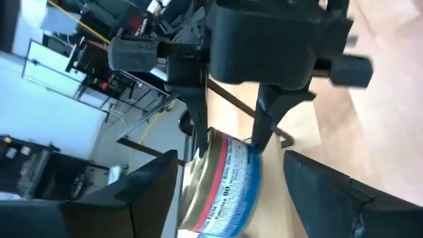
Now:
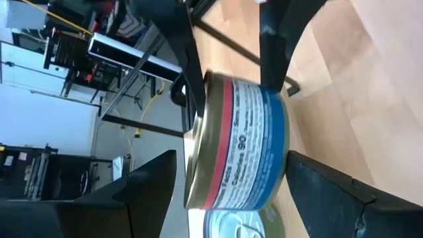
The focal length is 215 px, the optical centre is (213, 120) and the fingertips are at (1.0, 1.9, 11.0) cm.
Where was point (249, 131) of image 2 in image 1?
[233, 184]
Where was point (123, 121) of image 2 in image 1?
[129, 142]
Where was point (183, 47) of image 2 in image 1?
[197, 111]
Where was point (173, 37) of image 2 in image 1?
[191, 105]
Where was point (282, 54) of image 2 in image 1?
[268, 127]
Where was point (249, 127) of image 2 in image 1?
[233, 181]
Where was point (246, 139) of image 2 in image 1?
[229, 189]
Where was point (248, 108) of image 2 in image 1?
[235, 166]
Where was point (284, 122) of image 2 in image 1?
[260, 179]
